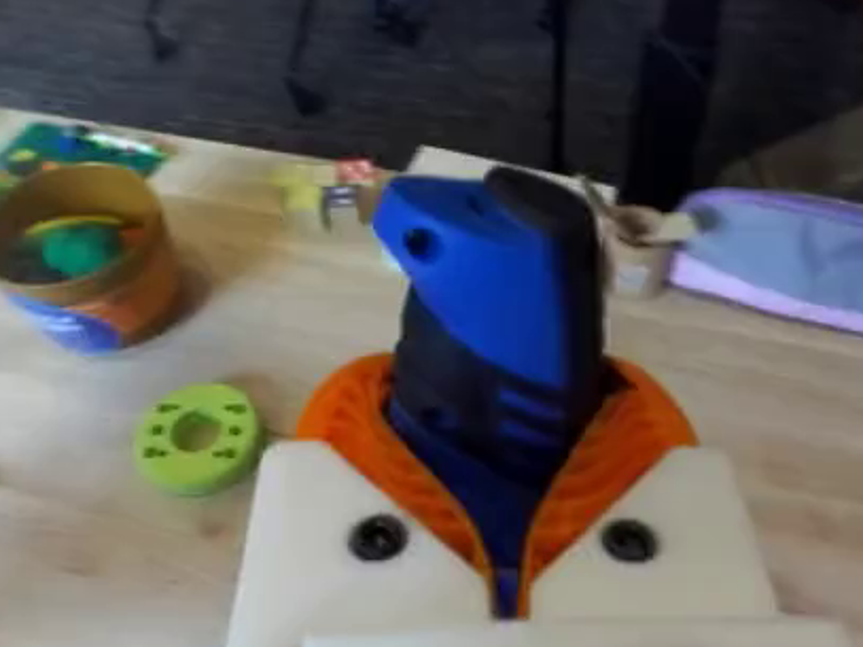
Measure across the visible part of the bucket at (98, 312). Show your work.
True size ≈ 16.7 cm
Edge pixels: (49, 170), (105, 352)
Apparent size = √((105 − 49)² + (352 − 170)²) = 190 px
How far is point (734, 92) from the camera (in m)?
2.369
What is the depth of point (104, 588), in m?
0.529
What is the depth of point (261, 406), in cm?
63.3
